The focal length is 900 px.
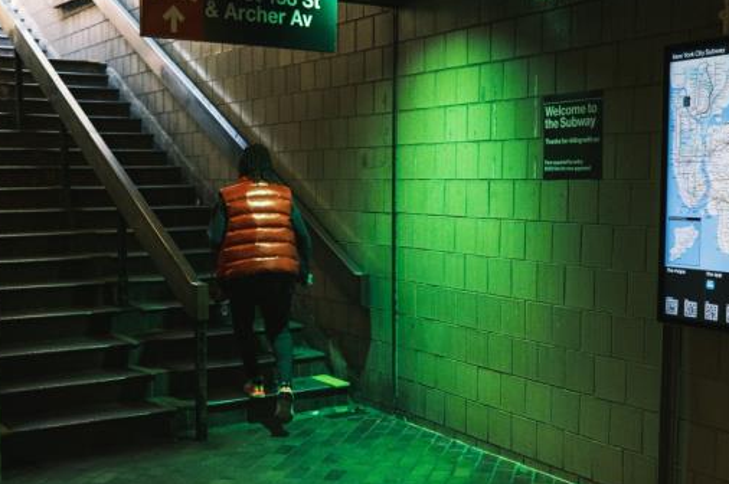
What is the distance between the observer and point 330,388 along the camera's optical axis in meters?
6.79

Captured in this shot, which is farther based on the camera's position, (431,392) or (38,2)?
(38,2)

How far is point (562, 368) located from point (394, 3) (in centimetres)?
288

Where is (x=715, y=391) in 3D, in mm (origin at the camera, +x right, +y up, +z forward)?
(1690, -718, 4266)

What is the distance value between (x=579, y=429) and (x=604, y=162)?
60.6 inches

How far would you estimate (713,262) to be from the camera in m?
3.88

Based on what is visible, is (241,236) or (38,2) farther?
(38,2)

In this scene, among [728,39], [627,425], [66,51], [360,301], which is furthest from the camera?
[66,51]

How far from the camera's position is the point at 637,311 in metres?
4.69

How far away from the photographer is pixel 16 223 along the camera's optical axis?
7.56 metres

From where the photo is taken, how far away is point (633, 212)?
4685 millimetres

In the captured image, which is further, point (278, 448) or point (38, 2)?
point (38, 2)

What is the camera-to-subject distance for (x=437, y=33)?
610cm

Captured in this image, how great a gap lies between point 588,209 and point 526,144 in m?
0.64

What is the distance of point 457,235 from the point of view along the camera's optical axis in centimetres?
601

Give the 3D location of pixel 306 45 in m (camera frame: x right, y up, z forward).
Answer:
(-0.37, 1.25, 5.71)

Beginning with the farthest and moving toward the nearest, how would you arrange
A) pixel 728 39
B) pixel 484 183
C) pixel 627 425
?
pixel 484 183 → pixel 627 425 → pixel 728 39

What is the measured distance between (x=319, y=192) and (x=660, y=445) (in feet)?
12.4

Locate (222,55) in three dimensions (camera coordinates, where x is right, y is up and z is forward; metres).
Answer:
(-1.35, 1.77, 8.54)

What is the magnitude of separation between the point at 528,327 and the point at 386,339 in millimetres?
1548

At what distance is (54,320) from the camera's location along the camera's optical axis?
21.4 ft

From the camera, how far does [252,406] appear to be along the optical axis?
6.38 metres

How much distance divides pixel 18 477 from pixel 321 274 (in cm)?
291
